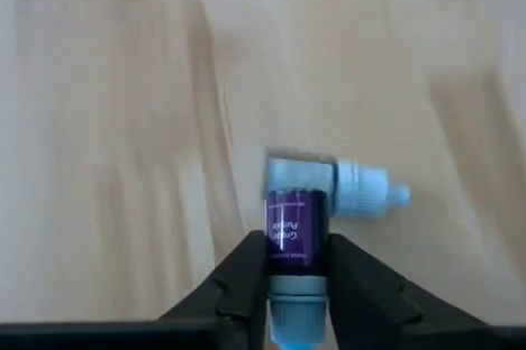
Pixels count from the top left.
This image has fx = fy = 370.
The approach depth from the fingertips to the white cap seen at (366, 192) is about 18 millimeters.
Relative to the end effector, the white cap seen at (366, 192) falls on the right.
